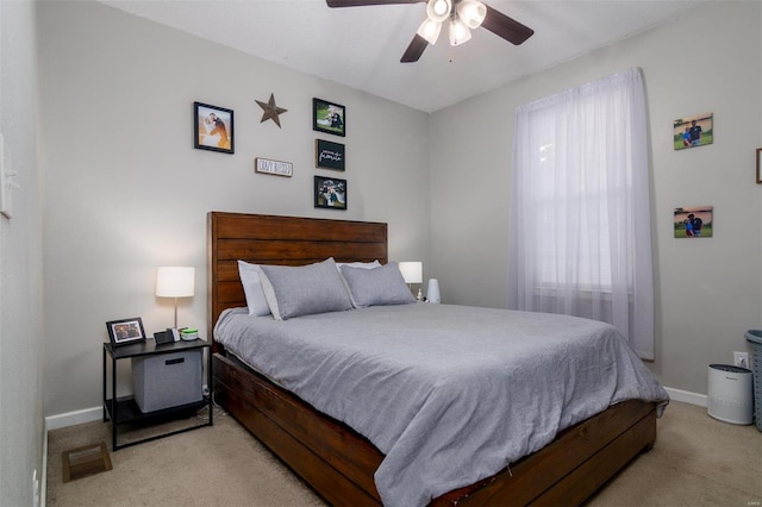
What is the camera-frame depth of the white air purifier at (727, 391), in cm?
251.6
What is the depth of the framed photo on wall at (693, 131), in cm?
283.0
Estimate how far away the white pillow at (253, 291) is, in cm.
283.2
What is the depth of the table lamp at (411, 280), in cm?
402.3
